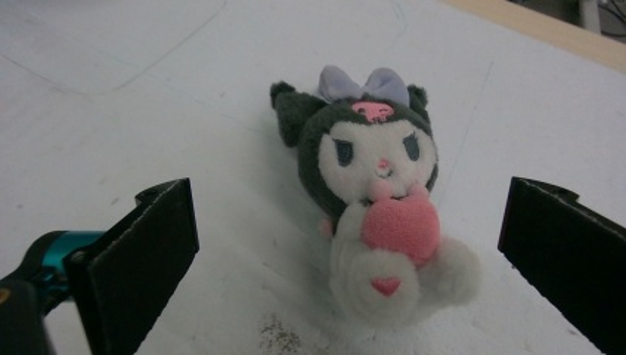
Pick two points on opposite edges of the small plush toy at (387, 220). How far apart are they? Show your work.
True span ≈ 11.4 cm
Edge pixels: (338, 69), (420, 320)
Apparent span = √((420 − 338)² + (320 − 69)²) = 264 px
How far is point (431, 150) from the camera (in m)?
0.135
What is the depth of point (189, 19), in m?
0.237
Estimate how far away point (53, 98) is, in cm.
19.2
